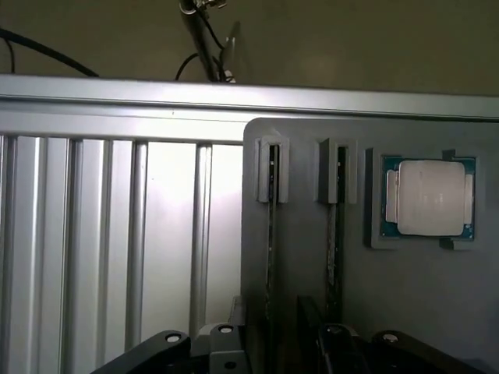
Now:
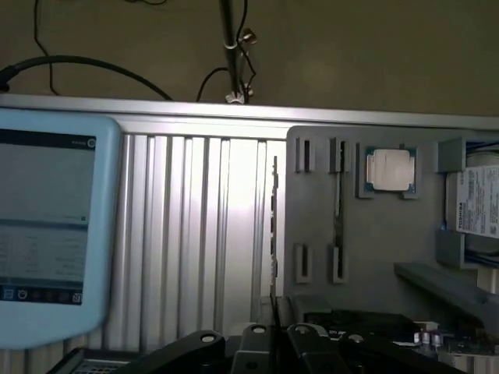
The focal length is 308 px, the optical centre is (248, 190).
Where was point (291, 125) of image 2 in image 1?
[251, 117]
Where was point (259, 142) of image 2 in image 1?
[200, 148]
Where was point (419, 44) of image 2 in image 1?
[434, 30]
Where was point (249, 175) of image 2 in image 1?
[179, 205]
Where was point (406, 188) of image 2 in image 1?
[458, 231]
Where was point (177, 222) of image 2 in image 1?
[58, 284]
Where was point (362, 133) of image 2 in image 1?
[378, 131]
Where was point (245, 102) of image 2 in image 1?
hidden
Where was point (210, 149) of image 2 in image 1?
[114, 160]
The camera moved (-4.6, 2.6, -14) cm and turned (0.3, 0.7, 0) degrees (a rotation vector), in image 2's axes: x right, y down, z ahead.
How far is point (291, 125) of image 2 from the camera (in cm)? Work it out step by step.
In image 1: (251, 117)
Lens distortion: small
Corrected for the turn = (251, 117) rotated by (-0.3, -0.7, 0) degrees = (247, 119)
Shift in x = 247 - 291 = -44 px
Pixels from centre = 247 - 248 = -1 px
Depth = (focal length × move right - pixels from centre × move ahead) / shift = (308 × (-4.6) - (-1) × (-14)) / (-44) = (-1416.8 - 14) / (-44) = -1430.8 / (-44) = 32.5 cm
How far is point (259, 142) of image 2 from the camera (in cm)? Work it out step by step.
In image 1: (200, 148)
Lens distortion: small
Corrected for the turn = (200, 148) rotated by (-0.3, -0.7, 0) degrees = (196, 150)
Shift in x = 196 - 259 = -63 px
Pixels from centre = 196 - 248 = -52 px
Depth = (focal length × move right - pixels from centre × move ahead) / shift = (308 × (-4.6) - (-52) × (-14)) / (-63) = (-1416.8 - 728) / (-63) = -2144.8 / (-63) = 34.0 cm
